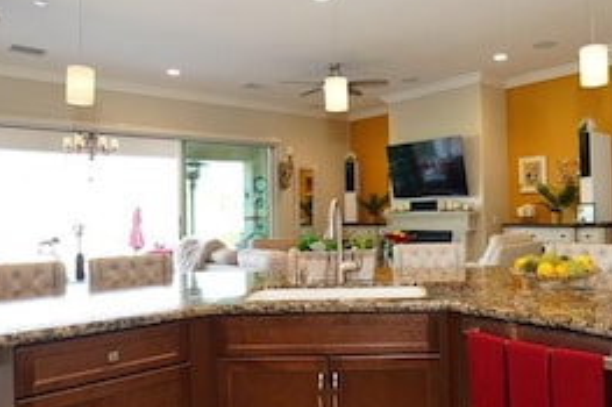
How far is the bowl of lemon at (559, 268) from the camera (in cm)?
240.2
